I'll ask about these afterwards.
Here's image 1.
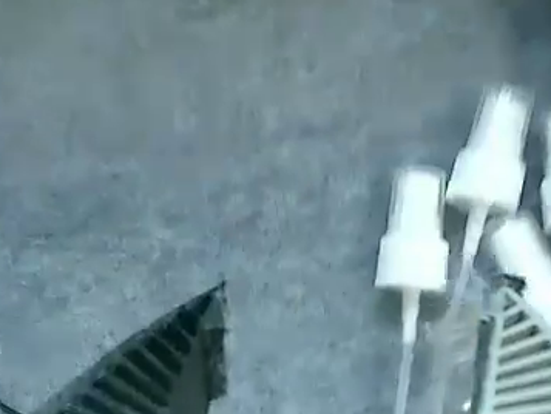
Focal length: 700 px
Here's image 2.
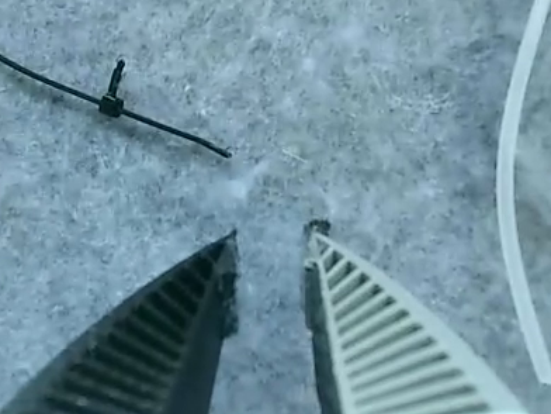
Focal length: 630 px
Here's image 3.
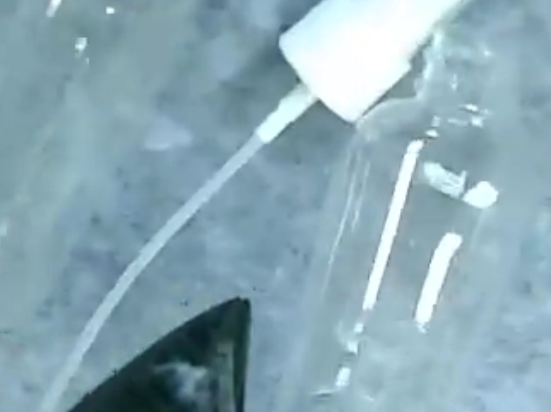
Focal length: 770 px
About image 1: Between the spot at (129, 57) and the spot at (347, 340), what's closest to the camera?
the spot at (347, 340)
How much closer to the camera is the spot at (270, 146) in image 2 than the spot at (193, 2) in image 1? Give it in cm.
13.1 cm
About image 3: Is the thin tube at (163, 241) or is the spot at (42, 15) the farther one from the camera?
the thin tube at (163, 241)
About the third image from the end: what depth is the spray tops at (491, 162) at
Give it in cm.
23.0 cm
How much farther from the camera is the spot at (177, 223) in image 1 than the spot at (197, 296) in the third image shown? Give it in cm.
5.9 cm
